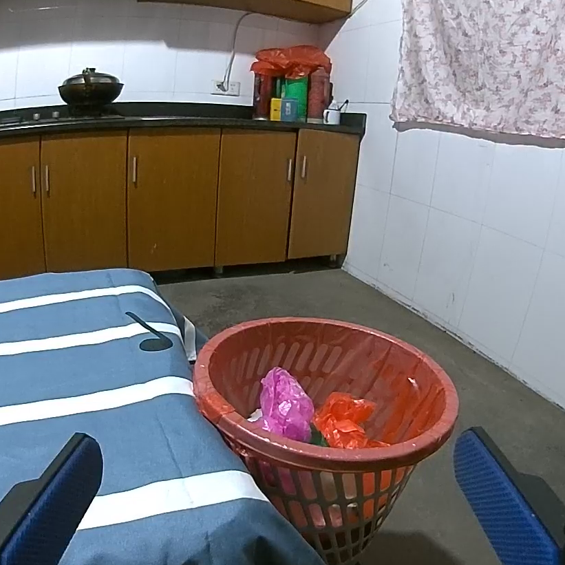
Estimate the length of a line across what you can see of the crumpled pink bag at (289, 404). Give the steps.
Actual size ≈ 5.5 cm
Opposite edges: (259, 399), (313, 408)
Size in pixels = √((313 - 259)² + (408 - 399)²) = 55 px
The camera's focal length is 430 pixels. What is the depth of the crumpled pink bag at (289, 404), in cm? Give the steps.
Depth = focal length × actual size / size in pixels = 430 × 5.5 / 55 = 43.0 cm
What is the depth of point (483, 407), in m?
1.223
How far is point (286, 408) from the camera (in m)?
0.404
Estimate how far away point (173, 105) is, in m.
2.068
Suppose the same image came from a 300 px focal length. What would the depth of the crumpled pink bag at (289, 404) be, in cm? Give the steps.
Depth = focal length × actual size / size in pixels = 300 × 5.5 / 55 = 30.0 cm
